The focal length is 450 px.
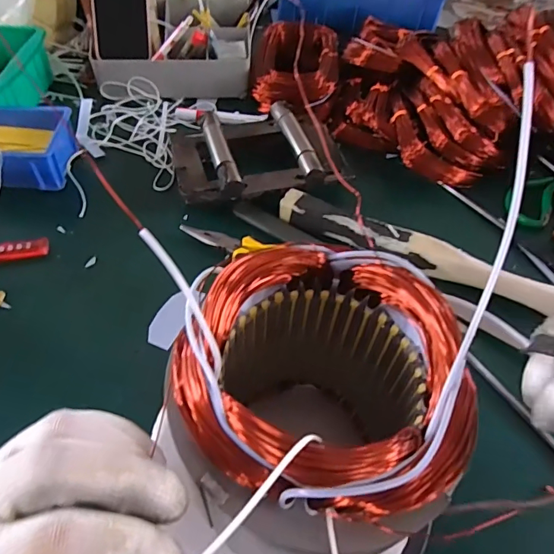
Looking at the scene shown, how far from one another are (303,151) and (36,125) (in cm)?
35.5

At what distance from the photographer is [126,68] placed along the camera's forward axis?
2.070ft

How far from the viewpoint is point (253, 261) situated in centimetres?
22.9

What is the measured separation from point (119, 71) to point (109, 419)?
23.03 inches

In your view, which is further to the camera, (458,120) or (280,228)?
(458,120)

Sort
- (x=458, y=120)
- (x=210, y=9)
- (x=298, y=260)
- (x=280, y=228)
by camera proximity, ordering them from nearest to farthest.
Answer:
(x=298, y=260) → (x=280, y=228) → (x=458, y=120) → (x=210, y=9)

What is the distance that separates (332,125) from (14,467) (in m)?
0.583

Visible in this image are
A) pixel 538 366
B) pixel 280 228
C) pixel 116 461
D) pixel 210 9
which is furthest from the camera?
pixel 210 9

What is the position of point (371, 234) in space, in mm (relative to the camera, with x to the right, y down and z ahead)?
(98, -45, 475)

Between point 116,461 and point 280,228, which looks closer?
point 116,461

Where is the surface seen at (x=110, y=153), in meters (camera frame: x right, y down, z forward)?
(-0.216, -0.160, 0.576)

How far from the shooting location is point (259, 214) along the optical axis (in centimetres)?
51.5

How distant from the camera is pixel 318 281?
267 mm

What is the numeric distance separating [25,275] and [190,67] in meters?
0.377

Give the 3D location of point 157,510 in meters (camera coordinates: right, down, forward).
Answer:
(-0.043, 0.084, 0.158)

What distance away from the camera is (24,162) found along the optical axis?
49.4 centimetres

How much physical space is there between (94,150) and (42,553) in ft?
1.741

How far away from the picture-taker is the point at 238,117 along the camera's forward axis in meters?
0.639

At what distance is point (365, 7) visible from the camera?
0.806m

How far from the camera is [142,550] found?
0.474ft

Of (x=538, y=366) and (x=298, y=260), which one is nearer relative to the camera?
(x=538, y=366)

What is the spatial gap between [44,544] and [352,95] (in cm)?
65.4

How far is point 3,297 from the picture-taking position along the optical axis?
0.431 m
